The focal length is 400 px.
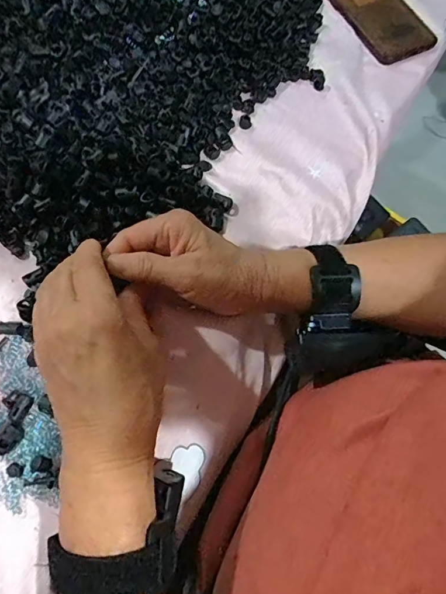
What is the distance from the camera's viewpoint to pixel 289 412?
35.8 cm

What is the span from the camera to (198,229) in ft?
0.963

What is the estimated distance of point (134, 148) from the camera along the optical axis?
0.356 m

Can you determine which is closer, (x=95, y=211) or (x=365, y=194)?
(x=95, y=211)

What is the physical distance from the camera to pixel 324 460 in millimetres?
265

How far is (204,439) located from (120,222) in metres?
0.197

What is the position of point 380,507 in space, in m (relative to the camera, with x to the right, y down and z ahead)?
(0.085, 0.115, 0.231)

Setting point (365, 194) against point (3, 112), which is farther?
point (365, 194)

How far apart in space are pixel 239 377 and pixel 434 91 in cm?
120.8

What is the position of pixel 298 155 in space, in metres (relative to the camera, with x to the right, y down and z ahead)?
(0.075, -0.144, 0.409)

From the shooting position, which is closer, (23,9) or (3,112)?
(3,112)

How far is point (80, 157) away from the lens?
0.329m

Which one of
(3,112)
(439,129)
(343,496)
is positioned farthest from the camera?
(439,129)

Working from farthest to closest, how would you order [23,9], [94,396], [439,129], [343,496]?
[439,129]
[23,9]
[343,496]
[94,396]

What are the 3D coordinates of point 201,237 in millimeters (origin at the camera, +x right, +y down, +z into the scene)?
(-17, -44, 290)

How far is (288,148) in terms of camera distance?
0.411m

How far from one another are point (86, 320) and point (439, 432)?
20.7 cm

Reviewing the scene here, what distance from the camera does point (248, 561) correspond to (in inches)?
10.13

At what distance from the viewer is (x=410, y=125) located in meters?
1.113

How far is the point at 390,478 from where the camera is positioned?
0.774 feet

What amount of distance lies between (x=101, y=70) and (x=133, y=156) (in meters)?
0.125

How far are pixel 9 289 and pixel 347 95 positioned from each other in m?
0.394

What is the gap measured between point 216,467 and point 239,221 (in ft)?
0.716
